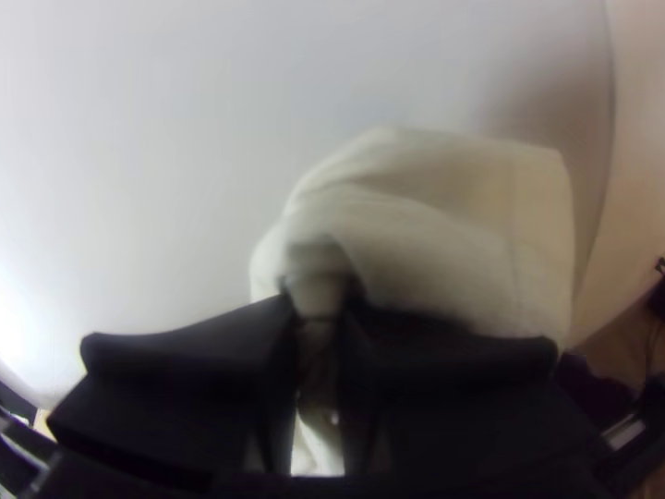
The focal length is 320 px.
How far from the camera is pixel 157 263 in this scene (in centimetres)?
37.4

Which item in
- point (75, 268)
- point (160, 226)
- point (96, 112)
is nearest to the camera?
point (96, 112)

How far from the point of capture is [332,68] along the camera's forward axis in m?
0.237

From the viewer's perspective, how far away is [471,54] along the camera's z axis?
0.734ft

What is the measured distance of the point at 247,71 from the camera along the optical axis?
23.9cm

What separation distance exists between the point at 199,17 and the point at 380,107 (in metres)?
0.189

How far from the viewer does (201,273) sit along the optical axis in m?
0.381

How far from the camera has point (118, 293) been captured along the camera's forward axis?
41.5 centimetres

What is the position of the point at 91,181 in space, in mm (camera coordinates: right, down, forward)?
(-295, -74, 301)

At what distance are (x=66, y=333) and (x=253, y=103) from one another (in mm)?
653

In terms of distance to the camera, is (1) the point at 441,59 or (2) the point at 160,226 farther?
(2) the point at 160,226

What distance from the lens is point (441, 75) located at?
239 mm

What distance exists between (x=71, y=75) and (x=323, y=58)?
0.280 metres

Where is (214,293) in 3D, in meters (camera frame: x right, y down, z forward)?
(-0.157, 0.062, 0.404)

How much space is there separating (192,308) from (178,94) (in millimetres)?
295

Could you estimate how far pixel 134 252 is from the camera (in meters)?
0.365

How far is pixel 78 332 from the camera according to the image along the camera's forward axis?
0.489 meters

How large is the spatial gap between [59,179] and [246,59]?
0.975 ft

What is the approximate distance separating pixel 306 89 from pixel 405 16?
11.1 centimetres

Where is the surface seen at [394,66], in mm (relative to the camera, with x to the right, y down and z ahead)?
(55, -155, 236)

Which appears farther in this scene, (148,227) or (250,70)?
(148,227)

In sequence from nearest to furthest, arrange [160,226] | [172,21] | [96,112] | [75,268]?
[172,21] → [96,112] → [160,226] → [75,268]

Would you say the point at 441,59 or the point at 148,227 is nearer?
the point at 441,59
